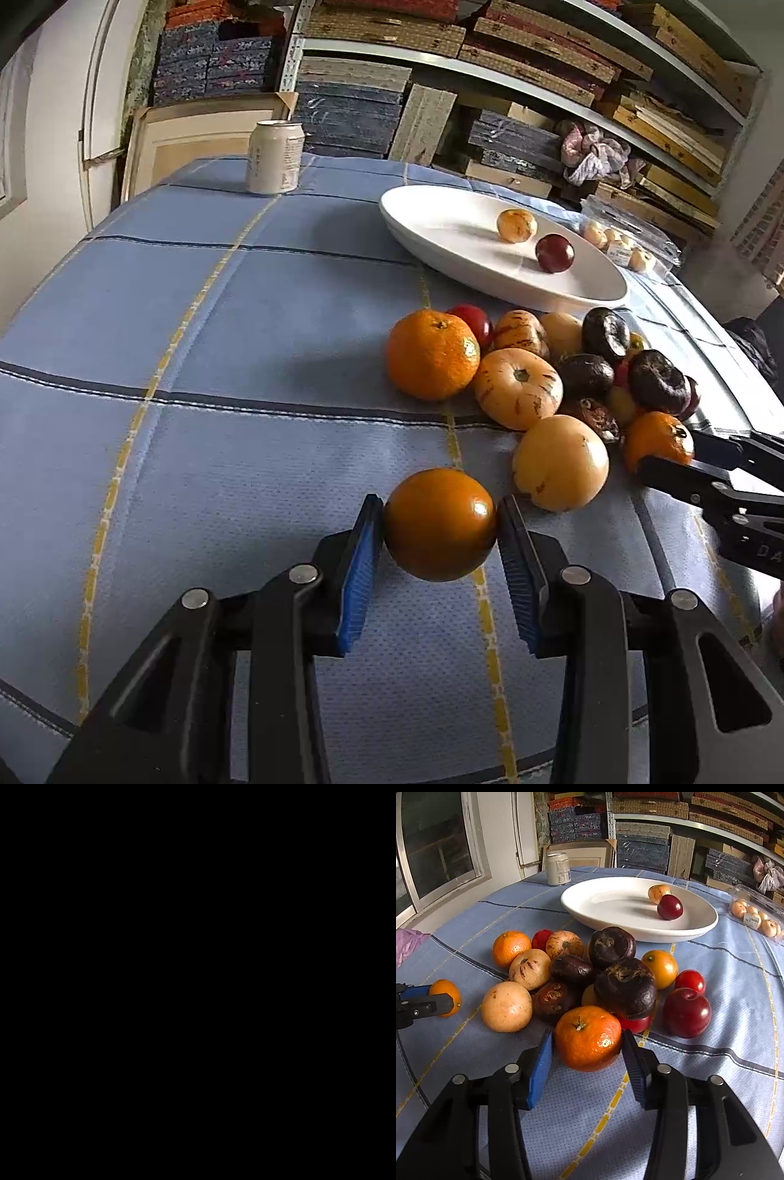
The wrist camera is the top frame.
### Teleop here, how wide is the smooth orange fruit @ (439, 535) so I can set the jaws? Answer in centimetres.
3.5 cm.

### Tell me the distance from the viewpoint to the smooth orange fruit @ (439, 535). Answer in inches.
4.1 in.

